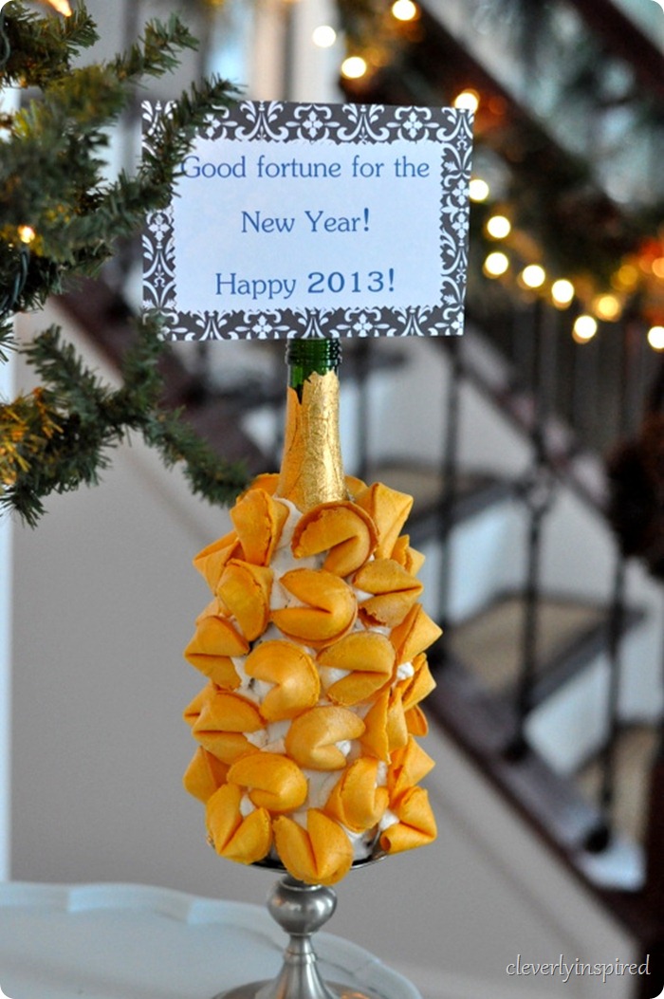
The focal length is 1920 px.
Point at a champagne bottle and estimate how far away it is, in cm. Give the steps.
Location: (313, 427)
Opposite edges: (308, 508), (313, 341)
Span in the image = √((313 - 308)² + (508 - 341)²) = 167 px
Physical span ≈ 9.4 cm
Depth = focal length × physical span / span in the image = 1920 × 9.4 / 167 = 108.1 cm
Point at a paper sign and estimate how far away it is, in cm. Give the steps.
Location: (315, 224)
Opposite edges: (144, 253), (468, 200)
Span in the image = √((468 - 144)² + (253 - 200)²) = 328 px
Physical span ≈ 17.7 cm
Depth = focal length × physical span / span in the image = 1920 × 17.7 / 328 = 103.6 cm
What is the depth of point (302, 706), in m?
1.020
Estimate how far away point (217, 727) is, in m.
1.043
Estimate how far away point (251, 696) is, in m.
1.040
